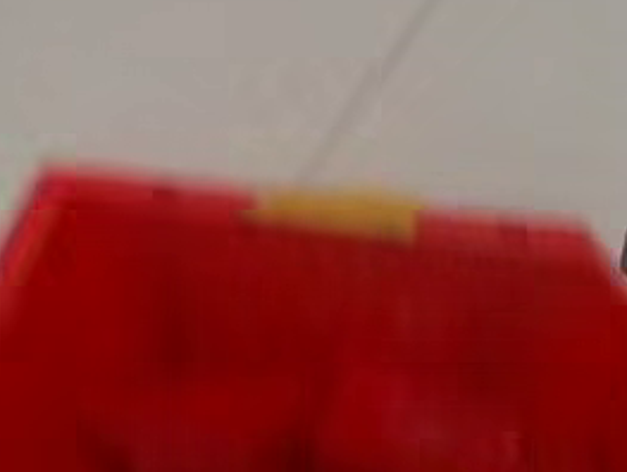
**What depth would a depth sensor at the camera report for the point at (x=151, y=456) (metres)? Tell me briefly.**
Roughly 0.237 m.

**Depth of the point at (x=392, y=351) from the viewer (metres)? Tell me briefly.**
Roughly 0.244 m.

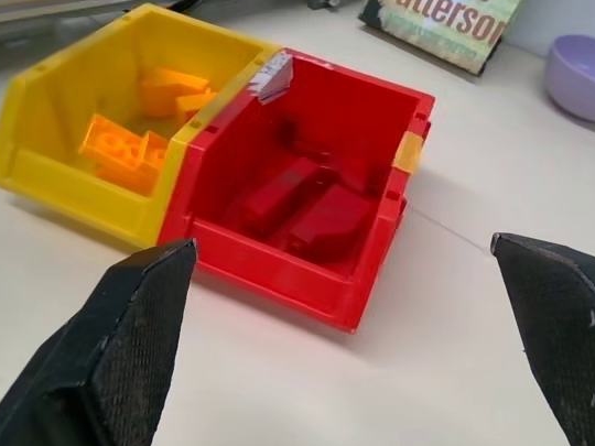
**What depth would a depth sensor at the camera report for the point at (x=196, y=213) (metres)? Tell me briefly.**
Roughly 0.246 m.

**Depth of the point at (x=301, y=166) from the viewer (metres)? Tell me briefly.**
Roughly 0.303 m.

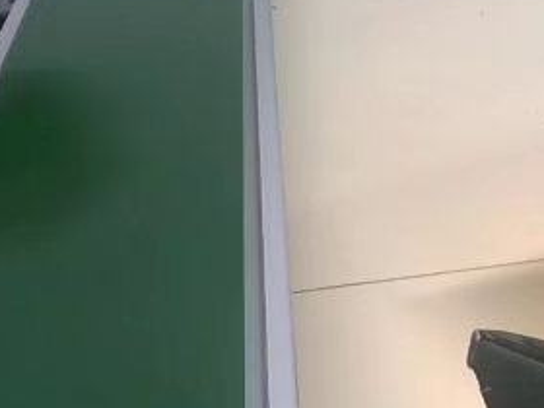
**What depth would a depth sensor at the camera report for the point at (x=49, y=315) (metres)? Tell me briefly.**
Roughly 0.165 m.

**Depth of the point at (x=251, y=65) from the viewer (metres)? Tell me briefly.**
Roughly 0.257 m.

